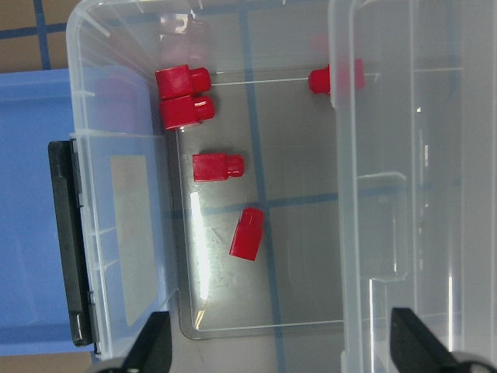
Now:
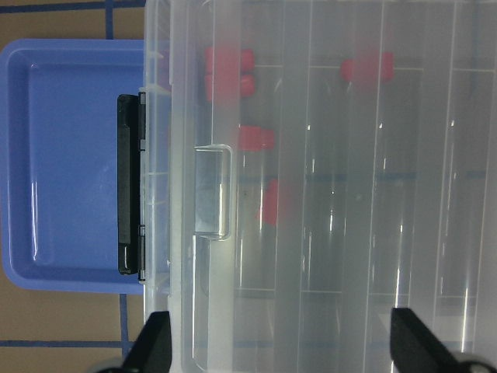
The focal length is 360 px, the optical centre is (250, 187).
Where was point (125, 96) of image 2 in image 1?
[57, 143]
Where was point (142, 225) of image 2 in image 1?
[92, 292]
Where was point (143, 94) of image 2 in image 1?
[74, 141]
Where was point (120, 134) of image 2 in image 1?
[56, 187]
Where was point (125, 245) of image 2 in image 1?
[77, 313]
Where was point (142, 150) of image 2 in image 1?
[81, 206]
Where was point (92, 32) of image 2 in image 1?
[26, 63]
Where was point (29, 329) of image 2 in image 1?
out of view
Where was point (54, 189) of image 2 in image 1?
[2, 242]
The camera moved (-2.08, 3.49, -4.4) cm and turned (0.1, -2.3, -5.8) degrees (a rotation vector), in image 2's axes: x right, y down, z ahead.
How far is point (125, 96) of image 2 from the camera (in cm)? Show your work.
Match in image 1: (57, 143)
Lens distortion: small
Without the rotation = (57, 143) rotated by (-0.1, 2.3, 5.8) degrees = (80, 126)
Parallax in x = 80 - 125 = -45 px
Pixels from centre = 80 - 250 = -170 px
Depth = (focal length * move right - pixels from centre * move ahead) / parallax = (360 * (-2.08) - (-170) * (-4.4)) / (-45) = (-748.8 - 748) / (-45) = -1496.8 / (-45) = 33.3 cm
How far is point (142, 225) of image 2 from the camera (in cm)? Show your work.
Match in image 1: (92, 292)
Lens distortion: small
Without the rotation = (92, 292) rotated by (-0.1, 2.3, 5.8) degrees = (99, 275)
Parallax in y = 275 - 225 = 50 px
Pixels from centre = 275 - 187 = 88 px
Depth = (focal length * move down - pixels from centre * move ahead) / parallax = (360 * 3.49 - 88 * (-4.4)) / 50 = (1256.4 - (-387.2)) / 50 = 1643.6 / 50 = 32.9 cm
